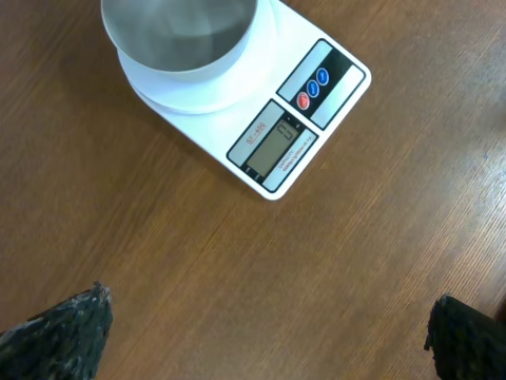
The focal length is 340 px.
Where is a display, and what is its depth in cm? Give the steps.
Location: (283, 135)
Opposite edges: (254, 170), (290, 126)
Apparent size = √((290 − 254)² + (170 − 126)²) = 57 px
True size ≈ 5.2 cm
Depth = focal length × true size / apparent size = 340 × 5.2 / 57 = 31.0 cm
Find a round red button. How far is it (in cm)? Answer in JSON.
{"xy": [302, 99], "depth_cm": 31.2}
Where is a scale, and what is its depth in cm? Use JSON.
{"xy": [261, 114], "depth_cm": 30.9}
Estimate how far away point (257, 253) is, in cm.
31.8
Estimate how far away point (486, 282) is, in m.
0.306
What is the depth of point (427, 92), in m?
0.327
